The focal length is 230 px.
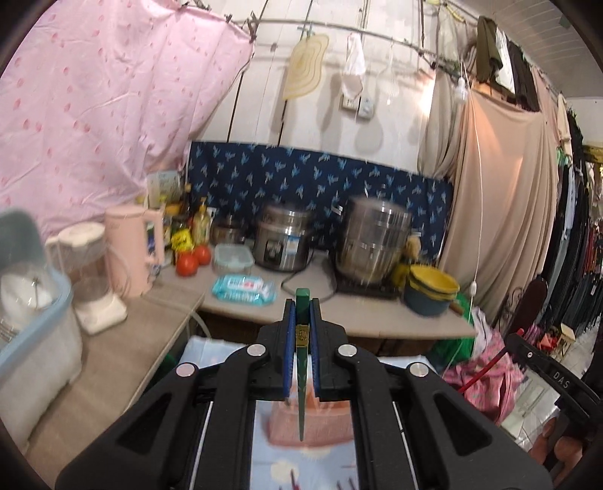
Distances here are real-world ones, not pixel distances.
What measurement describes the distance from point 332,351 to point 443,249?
1255 mm

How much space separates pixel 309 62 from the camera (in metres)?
0.815

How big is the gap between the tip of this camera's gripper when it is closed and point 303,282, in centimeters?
78.8

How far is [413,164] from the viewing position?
118.7 centimetres

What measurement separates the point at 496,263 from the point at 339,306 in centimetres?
104.4

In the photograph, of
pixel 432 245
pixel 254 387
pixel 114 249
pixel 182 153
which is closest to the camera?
pixel 254 387

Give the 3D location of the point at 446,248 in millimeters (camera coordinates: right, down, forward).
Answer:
(769, 22, 1068)

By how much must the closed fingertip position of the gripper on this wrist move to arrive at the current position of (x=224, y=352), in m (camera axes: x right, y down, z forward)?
(-0.189, 0.227, 0.366)

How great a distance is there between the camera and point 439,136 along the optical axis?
1021 millimetres

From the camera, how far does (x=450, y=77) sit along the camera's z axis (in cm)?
85.9

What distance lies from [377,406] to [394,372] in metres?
0.021

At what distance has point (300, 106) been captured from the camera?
3.568 ft

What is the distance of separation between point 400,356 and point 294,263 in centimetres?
61.9

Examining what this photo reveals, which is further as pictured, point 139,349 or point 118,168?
point 118,168

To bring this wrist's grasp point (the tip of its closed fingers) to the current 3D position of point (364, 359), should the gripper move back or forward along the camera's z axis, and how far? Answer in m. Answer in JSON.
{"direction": "back", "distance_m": 0.062}

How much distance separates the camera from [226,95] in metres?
1.049

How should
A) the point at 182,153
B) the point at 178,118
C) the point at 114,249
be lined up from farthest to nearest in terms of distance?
1. the point at 182,153
2. the point at 178,118
3. the point at 114,249

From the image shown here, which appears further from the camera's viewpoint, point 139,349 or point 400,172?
point 400,172

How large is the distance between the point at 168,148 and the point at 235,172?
14.58 inches

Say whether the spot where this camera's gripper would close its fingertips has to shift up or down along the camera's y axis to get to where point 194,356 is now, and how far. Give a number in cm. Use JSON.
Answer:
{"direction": "down", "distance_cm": 22.7}

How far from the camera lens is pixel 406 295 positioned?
2.855 ft

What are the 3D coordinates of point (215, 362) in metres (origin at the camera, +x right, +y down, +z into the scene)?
(-0.199, 0.272, 0.457)

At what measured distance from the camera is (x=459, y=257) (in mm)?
1063

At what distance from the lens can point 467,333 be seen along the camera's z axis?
0.703m

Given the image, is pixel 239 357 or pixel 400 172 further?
pixel 400 172

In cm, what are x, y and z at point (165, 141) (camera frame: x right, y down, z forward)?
(-59.8, -44.9, 81.1)

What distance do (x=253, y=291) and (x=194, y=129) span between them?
0.860 metres
